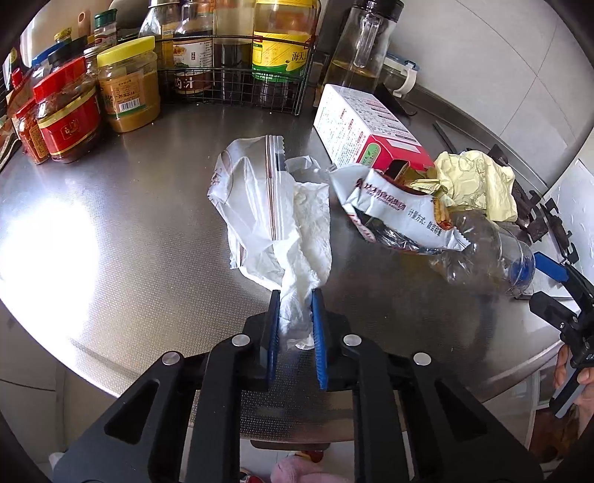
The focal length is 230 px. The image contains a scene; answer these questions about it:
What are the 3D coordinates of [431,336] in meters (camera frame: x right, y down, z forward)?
(0.098, 0.071, 0.135)

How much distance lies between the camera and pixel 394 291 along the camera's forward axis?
5.92 inches

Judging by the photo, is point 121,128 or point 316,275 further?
point 121,128

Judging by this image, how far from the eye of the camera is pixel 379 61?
9.05 inches

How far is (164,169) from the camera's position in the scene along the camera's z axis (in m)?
0.169

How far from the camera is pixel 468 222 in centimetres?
12.7

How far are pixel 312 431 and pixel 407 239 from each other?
0.125 metres

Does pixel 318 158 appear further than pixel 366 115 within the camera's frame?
Yes

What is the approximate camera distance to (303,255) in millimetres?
106

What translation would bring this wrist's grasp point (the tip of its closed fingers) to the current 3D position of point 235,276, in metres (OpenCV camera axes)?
(-0.038, -0.012, 0.004)

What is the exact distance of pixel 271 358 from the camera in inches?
2.75

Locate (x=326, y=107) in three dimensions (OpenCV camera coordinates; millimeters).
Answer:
(30, -137, 209)

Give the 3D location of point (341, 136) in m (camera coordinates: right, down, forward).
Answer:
(0.039, -0.091, 0.187)

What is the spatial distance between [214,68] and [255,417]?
323 millimetres

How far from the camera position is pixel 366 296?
144mm

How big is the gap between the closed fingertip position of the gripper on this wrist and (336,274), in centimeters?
3.3

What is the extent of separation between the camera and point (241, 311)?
0.123 m

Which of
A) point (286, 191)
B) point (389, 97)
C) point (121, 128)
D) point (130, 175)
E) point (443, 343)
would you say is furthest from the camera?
point (389, 97)

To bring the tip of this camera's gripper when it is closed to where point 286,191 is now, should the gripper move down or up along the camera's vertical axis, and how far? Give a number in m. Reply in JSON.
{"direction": "up", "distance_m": 0.056}

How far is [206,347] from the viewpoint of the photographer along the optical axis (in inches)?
4.26

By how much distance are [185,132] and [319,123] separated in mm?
146

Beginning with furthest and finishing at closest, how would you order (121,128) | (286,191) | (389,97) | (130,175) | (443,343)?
(389,97) > (121,128) > (130,175) > (443,343) > (286,191)

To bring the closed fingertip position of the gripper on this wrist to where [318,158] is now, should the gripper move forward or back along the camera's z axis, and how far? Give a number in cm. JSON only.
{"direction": "forward", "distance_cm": 8.3}

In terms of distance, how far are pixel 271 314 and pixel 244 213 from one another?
0.171ft

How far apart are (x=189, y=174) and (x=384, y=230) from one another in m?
0.156

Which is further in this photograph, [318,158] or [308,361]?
[318,158]

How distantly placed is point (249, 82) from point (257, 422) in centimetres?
31.7
